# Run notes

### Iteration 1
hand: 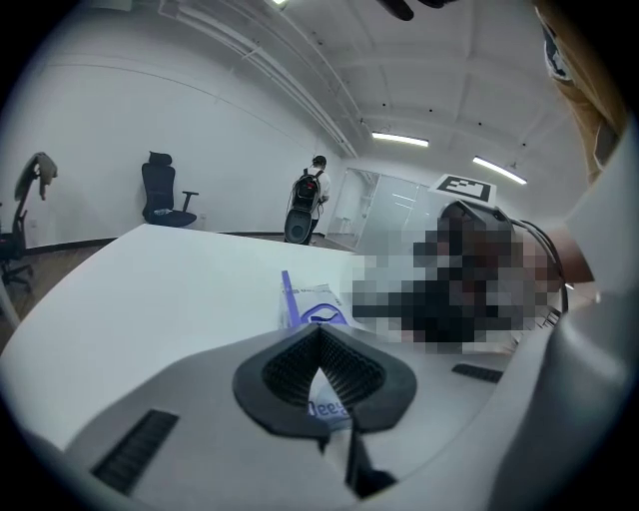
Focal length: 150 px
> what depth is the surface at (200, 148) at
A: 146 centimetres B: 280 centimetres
A
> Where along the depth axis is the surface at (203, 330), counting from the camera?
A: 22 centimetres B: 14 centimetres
B
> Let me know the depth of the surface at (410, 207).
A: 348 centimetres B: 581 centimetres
A
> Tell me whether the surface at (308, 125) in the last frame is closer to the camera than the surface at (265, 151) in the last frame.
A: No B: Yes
A
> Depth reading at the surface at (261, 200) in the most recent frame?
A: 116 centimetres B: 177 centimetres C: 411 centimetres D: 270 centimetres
D

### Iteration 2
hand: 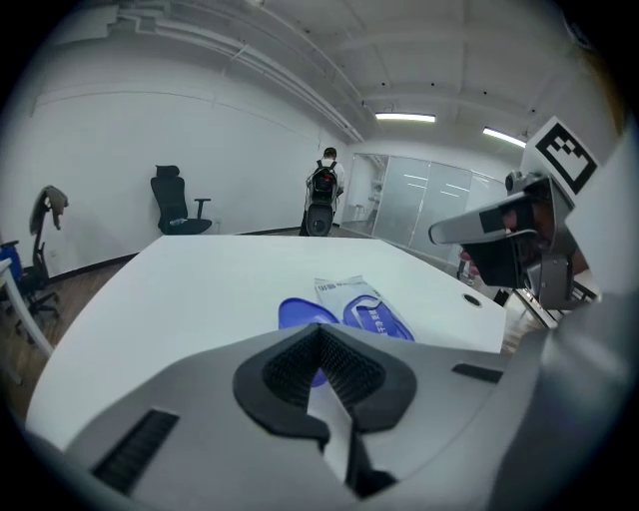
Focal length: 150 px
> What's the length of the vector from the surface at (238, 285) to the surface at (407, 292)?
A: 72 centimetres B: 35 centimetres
B
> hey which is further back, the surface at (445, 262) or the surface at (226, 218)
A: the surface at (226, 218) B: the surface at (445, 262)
B
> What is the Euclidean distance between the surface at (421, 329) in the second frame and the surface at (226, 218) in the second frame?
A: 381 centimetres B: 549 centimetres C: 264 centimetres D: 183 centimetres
C
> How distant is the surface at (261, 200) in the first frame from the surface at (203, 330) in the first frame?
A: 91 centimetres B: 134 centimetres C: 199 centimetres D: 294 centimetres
D
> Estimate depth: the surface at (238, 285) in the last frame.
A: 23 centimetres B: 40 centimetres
A
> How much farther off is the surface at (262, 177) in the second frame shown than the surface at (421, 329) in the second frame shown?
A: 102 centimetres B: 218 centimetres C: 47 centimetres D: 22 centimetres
B
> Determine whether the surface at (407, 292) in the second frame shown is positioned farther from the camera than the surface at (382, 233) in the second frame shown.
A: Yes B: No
B
